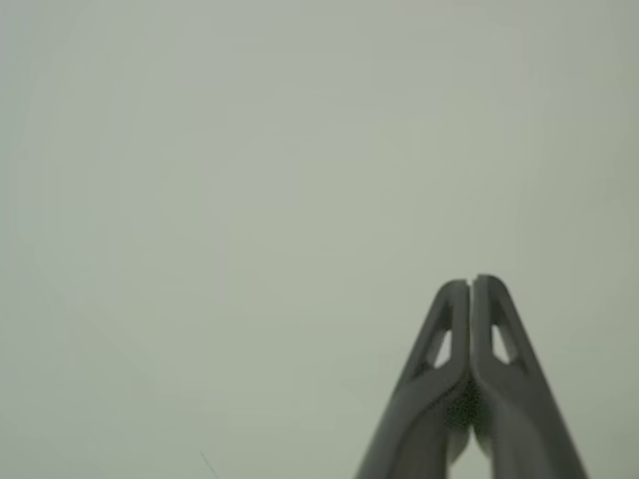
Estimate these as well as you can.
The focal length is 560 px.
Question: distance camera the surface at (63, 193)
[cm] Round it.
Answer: The camera is 60cm from the surface at (63, 193).

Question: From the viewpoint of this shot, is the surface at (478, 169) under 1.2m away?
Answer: Yes.

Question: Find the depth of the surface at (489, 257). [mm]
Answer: Roughly 590mm from the viewpoint.

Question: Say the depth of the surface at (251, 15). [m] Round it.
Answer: Its depth is about 0.50m.

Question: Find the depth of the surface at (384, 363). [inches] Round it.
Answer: Depth: 26in.

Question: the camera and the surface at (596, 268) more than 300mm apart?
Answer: Yes.

